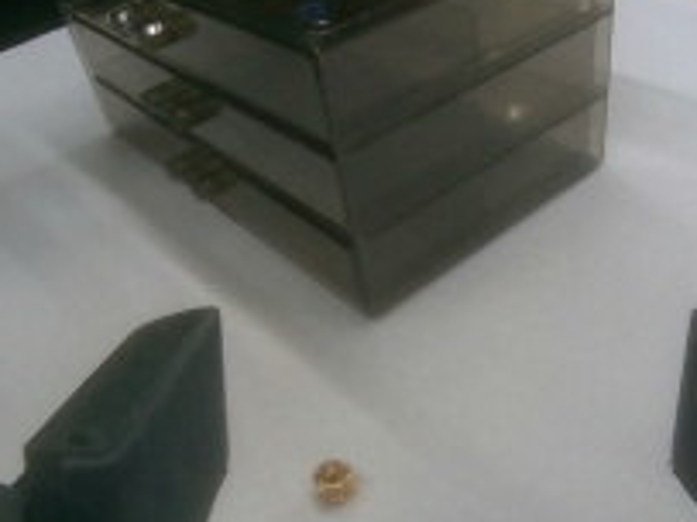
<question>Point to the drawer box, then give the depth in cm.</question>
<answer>(348, 87), 22.1 cm</answer>
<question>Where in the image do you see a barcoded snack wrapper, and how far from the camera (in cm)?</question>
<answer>I can't spot any barcoded snack wrapper.</answer>
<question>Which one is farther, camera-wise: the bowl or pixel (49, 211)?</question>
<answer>I don't see the bowl anywhere in the frame.</answer>
